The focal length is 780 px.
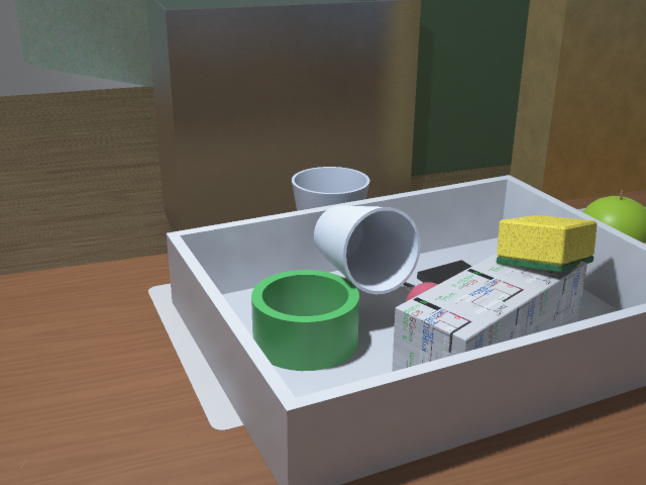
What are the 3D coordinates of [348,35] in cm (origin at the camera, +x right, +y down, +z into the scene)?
(8.6, -69.2, 261.1)

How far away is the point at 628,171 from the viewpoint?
246.3 cm

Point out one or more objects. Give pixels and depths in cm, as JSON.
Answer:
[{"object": "sponge", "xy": [546, 243], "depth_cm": 66.4}, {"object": "cup", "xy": [369, 246], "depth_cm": 76.9}]

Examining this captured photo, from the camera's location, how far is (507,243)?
2.245 ft

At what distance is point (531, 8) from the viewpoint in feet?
7.585

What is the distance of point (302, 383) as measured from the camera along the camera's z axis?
64.4 centimetres

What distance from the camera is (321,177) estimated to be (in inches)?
35.09

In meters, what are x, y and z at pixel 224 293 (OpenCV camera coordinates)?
(-0.099, 0.051, 0.782)

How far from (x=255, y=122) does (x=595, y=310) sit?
1992 millimetres

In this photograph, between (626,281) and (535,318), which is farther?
(626,281)

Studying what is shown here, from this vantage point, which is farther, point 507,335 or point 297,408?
point 507,335

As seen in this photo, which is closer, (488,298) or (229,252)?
(488,298)

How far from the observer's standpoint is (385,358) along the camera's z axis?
67.9 cm

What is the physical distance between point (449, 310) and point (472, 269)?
7.9 centimetres

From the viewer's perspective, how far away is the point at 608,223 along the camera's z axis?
817 millimetres

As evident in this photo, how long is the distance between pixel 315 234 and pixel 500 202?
0.827ft

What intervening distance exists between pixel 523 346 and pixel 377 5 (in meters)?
2.212

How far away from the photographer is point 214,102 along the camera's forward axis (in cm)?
255.5
